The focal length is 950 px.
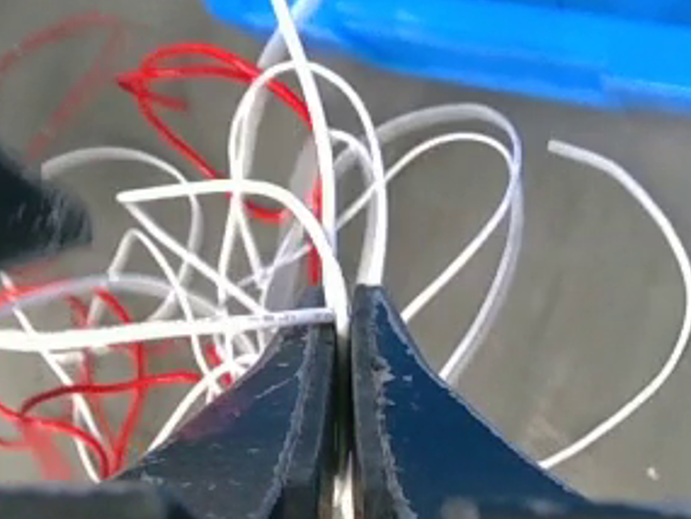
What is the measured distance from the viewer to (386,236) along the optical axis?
29.5 centimetres

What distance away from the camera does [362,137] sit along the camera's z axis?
30.2 cm

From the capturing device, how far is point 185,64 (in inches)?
13.05

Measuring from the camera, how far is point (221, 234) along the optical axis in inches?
12.63

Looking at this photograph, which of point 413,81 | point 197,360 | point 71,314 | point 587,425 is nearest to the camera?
point 587,425

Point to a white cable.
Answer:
(442, 139)

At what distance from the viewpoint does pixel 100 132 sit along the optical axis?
0.34 meters

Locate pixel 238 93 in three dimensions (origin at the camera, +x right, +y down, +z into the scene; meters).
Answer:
(-0.036, -0.057, 0.322)

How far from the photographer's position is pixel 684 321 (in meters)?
0.26

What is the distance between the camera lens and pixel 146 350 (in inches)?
12.95

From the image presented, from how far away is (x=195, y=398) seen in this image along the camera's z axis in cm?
31.9

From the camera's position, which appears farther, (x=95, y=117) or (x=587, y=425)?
(x=95, y=117)

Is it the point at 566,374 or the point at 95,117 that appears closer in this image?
the point at 566,374

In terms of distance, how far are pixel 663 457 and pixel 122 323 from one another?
18.2 centimetres

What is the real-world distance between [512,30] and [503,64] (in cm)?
1.3

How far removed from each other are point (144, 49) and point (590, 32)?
0.582 ft

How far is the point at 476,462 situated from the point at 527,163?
20.7cm

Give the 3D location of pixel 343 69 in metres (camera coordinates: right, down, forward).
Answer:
(-0.001, -0.062, 0.307)
